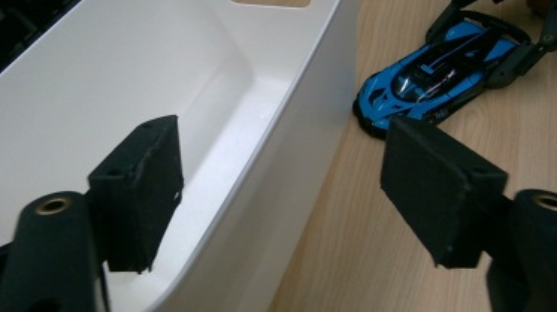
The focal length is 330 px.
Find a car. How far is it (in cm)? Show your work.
Location: (427, 85)
Opposite edges: (364, 128), (511, 23)
Apparent size = √((511 − 364)² + (128 − 23)²) = 181 px
True size ≈ 15.7 cm
Depth = focal length × true size / apparent size = 330 × 15.7 / 181 = 28.6 cm
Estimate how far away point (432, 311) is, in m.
0.205
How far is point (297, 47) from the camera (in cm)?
30.0
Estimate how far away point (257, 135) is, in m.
0.315
